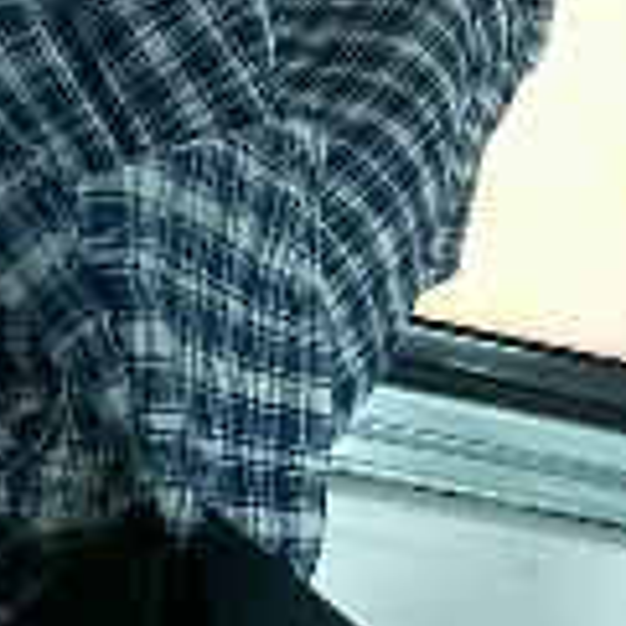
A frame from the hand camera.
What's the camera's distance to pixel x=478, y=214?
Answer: About 42.6 centimeters from the camera.
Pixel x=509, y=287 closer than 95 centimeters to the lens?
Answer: yes
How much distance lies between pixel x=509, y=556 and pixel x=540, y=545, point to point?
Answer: My estimate is 1.3 centimeters.
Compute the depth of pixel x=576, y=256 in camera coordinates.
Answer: 43.4 centimeters.
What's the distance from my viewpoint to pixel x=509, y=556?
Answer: The depth is 47.3 centimeters.
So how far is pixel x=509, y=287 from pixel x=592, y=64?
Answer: Around 7.9 centimeters, point to point.
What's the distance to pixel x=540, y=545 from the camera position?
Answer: Estimated at 47.3 centimeters.
